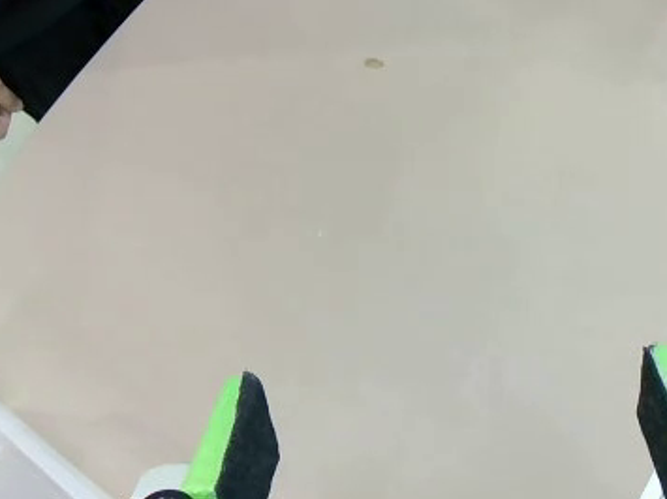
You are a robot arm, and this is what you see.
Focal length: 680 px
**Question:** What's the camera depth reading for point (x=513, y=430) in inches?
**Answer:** 18.4

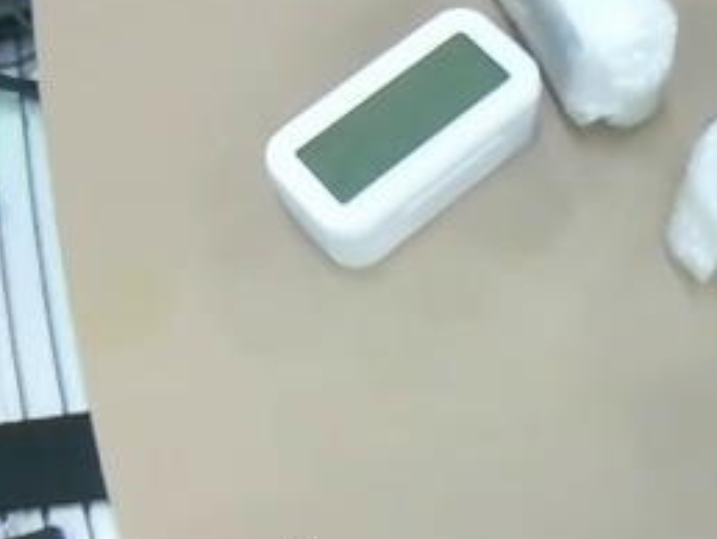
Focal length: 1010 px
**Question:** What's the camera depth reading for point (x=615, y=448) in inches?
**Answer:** 18.0

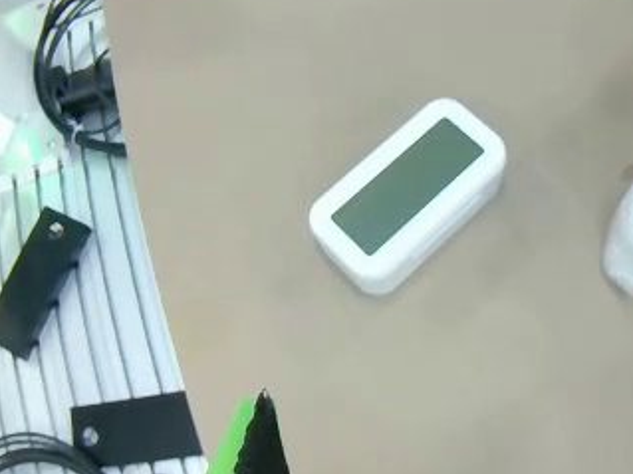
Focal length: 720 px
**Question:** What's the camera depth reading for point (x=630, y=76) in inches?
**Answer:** 20.5

